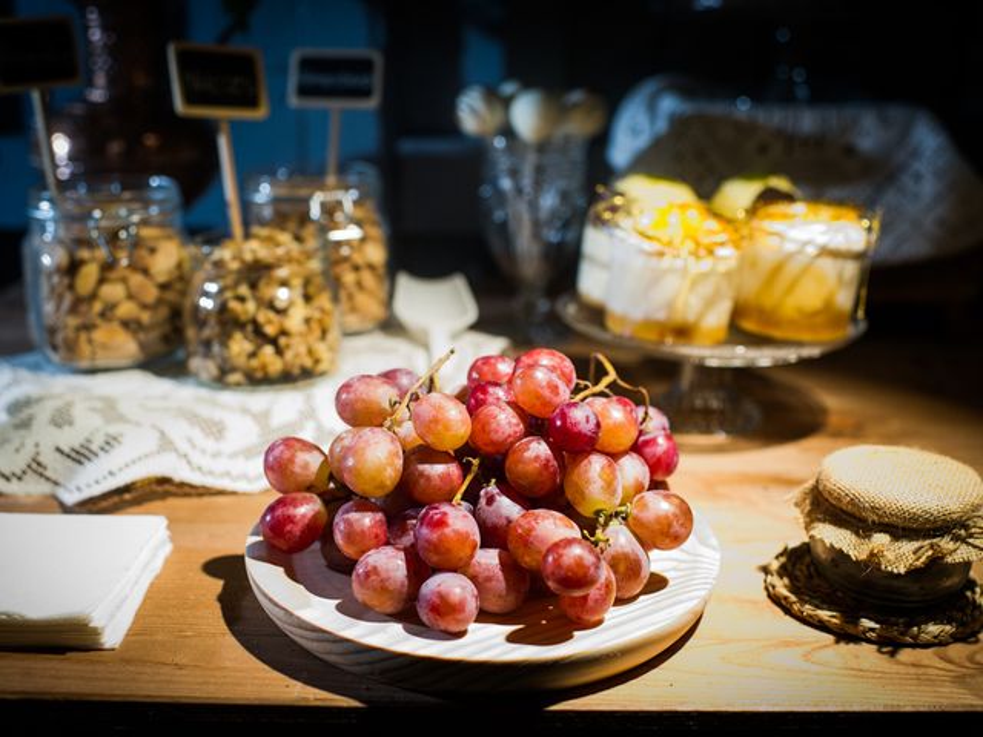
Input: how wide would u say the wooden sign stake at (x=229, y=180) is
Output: Around 0.9 centimetres.
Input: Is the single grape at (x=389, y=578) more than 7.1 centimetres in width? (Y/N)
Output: N.
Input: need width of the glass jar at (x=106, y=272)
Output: Around 11.0 centimetres.
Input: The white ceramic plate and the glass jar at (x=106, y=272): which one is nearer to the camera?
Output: The white ceramic plate.
